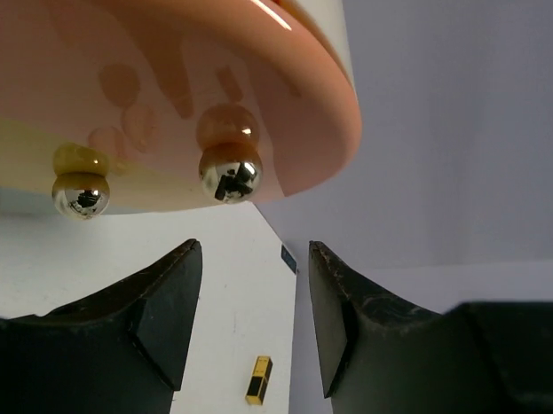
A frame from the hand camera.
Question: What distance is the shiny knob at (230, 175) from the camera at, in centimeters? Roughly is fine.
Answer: Roughly 11 cm.

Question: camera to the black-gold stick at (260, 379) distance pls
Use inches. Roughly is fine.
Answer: Roughly 22 in.

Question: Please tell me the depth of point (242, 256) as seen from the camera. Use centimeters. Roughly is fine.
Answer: Roughly 59 cm.

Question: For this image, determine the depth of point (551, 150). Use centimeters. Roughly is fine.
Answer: Roughly 49 cm.

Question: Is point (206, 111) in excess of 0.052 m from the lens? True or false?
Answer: True.

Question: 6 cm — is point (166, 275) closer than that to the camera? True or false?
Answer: False.

